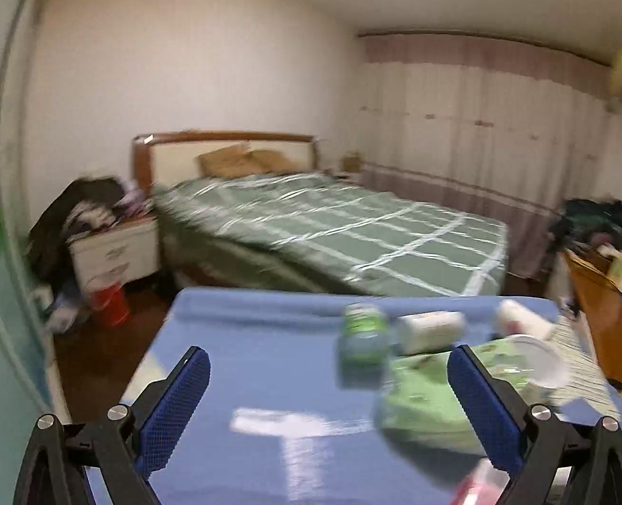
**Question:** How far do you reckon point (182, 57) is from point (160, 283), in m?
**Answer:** 1.73

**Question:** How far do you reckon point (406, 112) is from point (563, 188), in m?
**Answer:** 1.88

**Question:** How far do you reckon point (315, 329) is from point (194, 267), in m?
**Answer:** 1.27

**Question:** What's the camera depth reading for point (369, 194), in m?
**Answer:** 2.32

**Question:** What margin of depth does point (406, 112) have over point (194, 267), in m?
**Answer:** 1.44

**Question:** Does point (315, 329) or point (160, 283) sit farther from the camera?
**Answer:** point (160, 283)

